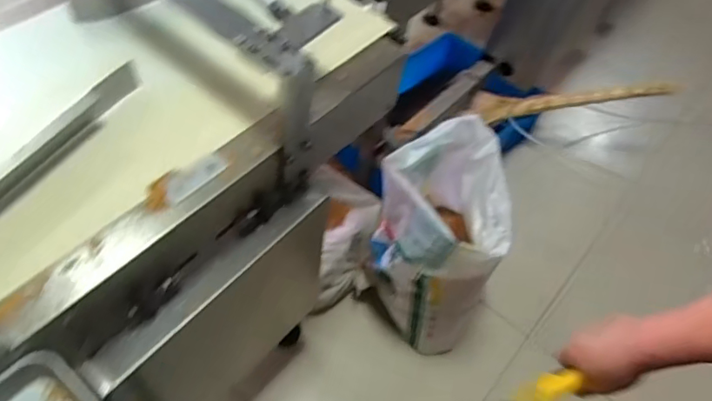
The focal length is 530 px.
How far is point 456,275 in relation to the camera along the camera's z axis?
3.284 ft

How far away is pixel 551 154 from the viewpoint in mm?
1749

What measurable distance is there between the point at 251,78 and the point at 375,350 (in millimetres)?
791

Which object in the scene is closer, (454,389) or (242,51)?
(242,51)

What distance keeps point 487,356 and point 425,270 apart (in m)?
0.417

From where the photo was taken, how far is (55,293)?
1.768ft

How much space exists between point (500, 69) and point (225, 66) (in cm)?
108.4

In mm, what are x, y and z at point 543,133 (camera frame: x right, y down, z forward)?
(614, -220, 1782)

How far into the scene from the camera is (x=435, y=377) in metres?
1.268

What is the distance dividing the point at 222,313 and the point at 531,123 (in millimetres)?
1131

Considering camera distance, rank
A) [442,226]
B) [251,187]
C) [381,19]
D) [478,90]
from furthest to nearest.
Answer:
[478,90] → [442,226] → [381,19] → [251,187]

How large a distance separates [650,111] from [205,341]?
165.8 cm

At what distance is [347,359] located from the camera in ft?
4.072

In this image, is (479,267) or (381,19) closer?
(381,19)

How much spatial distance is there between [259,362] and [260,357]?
0.037ft

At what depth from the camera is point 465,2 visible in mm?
2107

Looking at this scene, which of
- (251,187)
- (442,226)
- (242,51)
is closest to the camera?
(242,51)

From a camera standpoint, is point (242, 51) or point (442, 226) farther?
point (442, 226)

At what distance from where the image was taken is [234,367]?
1159 mm

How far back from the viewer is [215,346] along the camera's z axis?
3.767 ft

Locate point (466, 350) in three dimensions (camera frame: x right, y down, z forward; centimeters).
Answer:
(26.4, 36.2, 130.5)

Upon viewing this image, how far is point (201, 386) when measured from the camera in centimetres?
111.4

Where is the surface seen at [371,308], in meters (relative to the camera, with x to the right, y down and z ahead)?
(0.037, 0.265, 1.317)
